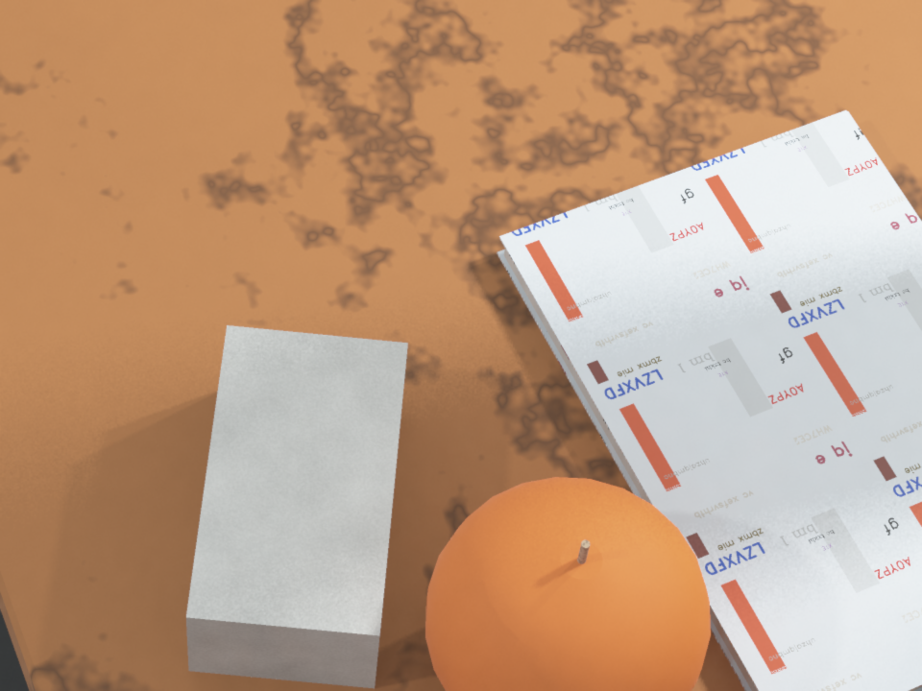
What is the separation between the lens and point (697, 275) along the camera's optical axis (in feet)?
2.834

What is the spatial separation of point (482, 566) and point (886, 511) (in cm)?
15.5

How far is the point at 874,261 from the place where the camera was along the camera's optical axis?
0.872 m

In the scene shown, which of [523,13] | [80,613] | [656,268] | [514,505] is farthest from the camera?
[523,13]

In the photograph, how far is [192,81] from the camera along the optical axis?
2.966 ft

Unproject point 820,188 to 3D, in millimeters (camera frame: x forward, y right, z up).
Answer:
(886, 122, 53)

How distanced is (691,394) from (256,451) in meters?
0.147

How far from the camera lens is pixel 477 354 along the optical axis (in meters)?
0.855

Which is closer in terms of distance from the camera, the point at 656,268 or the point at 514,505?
the point at 514,505

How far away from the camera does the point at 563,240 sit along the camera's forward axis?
86.7 centimetres

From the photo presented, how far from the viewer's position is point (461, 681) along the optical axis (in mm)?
742

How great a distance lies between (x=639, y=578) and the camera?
73.2 centimetres

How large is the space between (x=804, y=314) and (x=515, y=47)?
148 millimetres

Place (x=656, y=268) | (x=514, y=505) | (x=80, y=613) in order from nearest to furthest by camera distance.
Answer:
(x=514, y=505), (x=80, y=613), (x=656, y=268)

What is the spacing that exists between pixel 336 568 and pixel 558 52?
0.786 ft

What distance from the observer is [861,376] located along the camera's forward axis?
0.848 meters

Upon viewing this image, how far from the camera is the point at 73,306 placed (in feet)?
2.800

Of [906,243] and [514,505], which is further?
[906,243]

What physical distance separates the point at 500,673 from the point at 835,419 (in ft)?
0.553

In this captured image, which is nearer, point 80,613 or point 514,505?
point 514,505

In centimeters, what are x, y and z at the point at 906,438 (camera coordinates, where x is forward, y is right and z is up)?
(83.7, 14.3, -3.0)

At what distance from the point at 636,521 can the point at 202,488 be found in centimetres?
15.3

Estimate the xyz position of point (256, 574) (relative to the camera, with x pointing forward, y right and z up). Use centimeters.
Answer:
(76.6, -6.0, -6.7)
